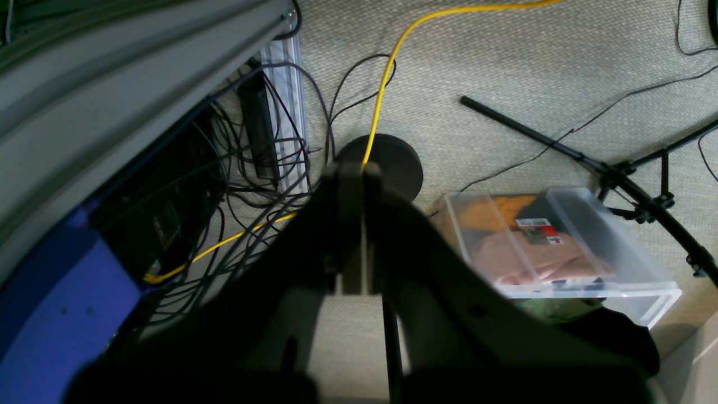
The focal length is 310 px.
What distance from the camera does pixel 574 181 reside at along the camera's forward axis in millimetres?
781

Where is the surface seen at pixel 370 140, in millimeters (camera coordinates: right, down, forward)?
(21, -128, 634)

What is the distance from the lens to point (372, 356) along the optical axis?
1374mm

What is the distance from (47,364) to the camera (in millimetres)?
107

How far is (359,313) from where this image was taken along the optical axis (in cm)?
118.3

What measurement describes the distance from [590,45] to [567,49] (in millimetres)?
42

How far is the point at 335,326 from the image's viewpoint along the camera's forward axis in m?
1.234

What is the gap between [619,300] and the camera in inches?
26.36

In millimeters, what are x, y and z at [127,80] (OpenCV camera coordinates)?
(-129, -68, 169)

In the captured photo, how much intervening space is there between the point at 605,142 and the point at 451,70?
1.371 ft

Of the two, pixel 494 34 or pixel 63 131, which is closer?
pixel 63 131

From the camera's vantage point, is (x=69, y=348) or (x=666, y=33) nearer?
(x=69, y=348)

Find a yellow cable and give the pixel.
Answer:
(390, 62)

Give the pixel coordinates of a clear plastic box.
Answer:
(555, 247)

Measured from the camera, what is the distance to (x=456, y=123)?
0.684 metres

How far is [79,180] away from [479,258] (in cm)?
65.2

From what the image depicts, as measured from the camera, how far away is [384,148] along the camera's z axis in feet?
2.317

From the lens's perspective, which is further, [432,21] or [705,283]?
[705,283]

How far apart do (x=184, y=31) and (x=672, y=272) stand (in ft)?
4.751
